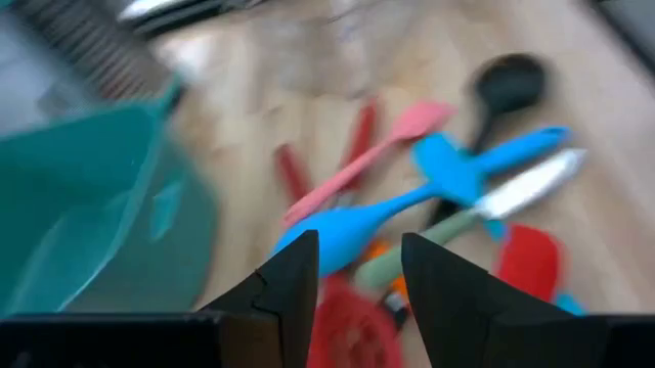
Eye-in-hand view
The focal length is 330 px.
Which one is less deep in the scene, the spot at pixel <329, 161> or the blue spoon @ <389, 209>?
blue spoon @ <389, 209>

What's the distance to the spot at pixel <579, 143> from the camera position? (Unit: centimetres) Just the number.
30

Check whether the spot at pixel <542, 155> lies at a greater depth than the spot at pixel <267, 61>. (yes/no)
no

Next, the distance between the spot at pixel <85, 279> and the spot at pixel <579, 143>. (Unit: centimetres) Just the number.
51

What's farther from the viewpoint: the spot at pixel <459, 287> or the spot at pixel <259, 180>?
spot at pixel <259, 180>

